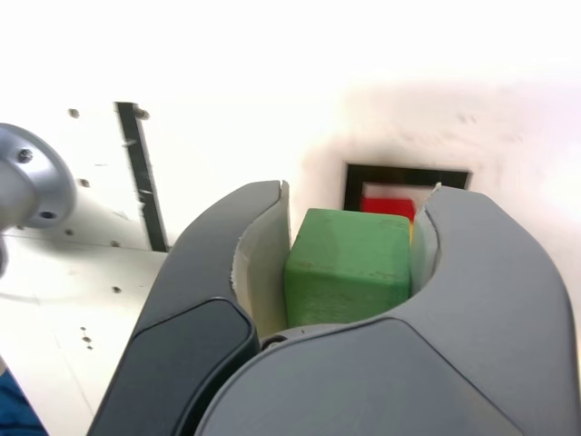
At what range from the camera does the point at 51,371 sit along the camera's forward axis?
1.698ft

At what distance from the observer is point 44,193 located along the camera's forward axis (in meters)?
0.326

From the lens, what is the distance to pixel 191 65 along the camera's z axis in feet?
0.869

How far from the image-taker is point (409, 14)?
0.745ft

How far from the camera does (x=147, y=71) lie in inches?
10.70

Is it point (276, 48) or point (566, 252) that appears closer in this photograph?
point (276, 48)

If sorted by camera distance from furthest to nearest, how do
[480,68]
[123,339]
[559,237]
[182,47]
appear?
[123,339] → [559,237] → [182,47] → [480,68]

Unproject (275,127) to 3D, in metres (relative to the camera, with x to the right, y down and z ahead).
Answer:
(-0.010, -0.072, 0.279)

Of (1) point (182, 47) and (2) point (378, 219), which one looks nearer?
(2) point (378, 219)

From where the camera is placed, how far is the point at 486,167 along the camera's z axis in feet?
0.885

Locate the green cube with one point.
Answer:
(347, 266)

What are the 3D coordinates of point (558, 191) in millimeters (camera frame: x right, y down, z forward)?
(209, -21, 270)

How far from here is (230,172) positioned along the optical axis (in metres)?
0.306

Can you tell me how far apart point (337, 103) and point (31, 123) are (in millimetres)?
269

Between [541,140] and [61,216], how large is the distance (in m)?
0.420

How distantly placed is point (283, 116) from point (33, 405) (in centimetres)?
64.5

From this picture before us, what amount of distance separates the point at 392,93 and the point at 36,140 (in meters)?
0.306

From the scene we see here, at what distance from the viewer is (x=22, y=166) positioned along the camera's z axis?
30.9 cm
